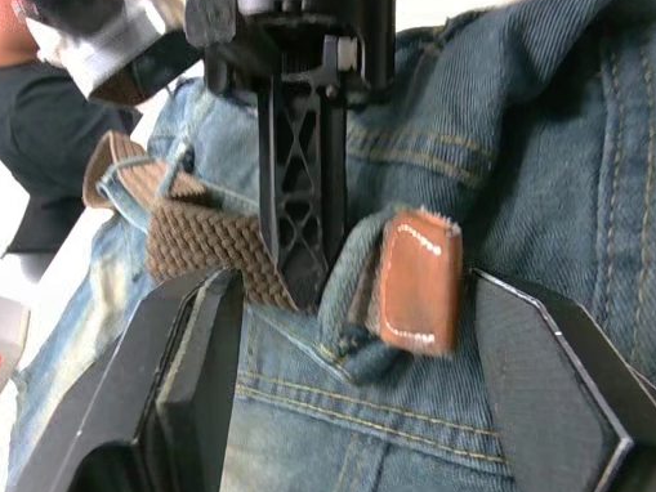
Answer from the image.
Operator: What's the camera's distance to point <395, 21> (centimetres)?
Robot: Looks like 14.8 centimeters.
Operator: the person at <35, 130> further than 200 centimeters from cam
Answer yes or no.
Robot: no
Operator: Please estimate how far point <385, 278> lies from the person at <35, 130>. Report lengths in centimetres.
Robot: It's about 86.6 centimeters.
Operator: What distance separates point <270, 344> from the camera (centimetres)?
Robot: That's 18.6 centimeters.
Operator: At what distance from the camera does point <402, 241> appear (centimetres)?
Robot: It's 14.2 centimeters away.
Operator: Tell me if point <385, 278> is nearer to the camera than 30 centimeters. Answer yes or no.
Robot: yes
Operator: What's the depth of point <420, 443> in this frame (centimetres)?
Robot: It's about 12.1 centimeters away.
Operator: Is point <500, 258> less than 6 centimeters out from the lens? Answer yes or no.
Robot: no
